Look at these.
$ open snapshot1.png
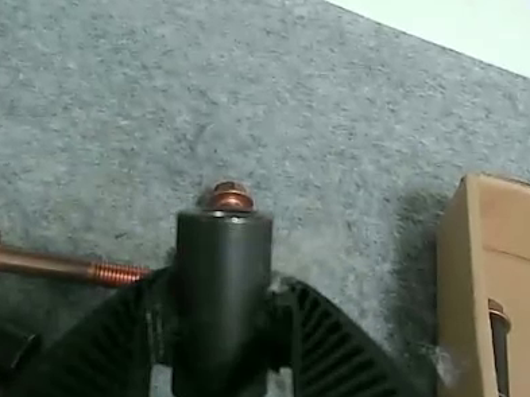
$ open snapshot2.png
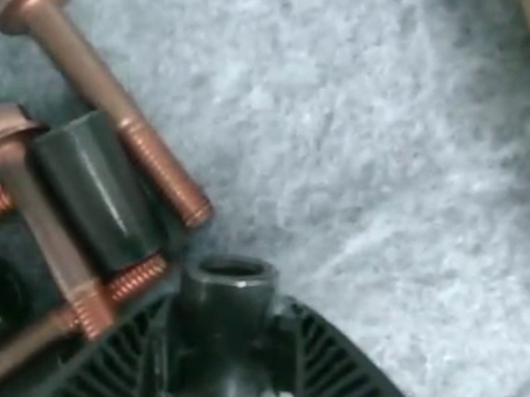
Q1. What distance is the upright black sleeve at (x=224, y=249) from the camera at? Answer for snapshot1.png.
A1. 123 mm.

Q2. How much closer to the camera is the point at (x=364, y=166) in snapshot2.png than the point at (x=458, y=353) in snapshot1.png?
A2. 75 mm.

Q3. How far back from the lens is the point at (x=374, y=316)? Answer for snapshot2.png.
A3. 144 mm.

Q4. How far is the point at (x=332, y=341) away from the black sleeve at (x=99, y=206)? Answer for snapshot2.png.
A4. 58 mm.

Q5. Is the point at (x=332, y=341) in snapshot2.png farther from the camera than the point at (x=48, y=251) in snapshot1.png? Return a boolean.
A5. False

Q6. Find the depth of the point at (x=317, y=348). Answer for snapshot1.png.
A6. 107 mm.

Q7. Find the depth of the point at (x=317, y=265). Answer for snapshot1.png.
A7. 263 mm.

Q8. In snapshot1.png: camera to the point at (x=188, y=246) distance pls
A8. 126 mm.

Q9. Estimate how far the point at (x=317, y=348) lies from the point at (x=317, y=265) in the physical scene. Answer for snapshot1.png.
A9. 156 mm.

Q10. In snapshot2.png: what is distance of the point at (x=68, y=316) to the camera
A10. 142 mm.

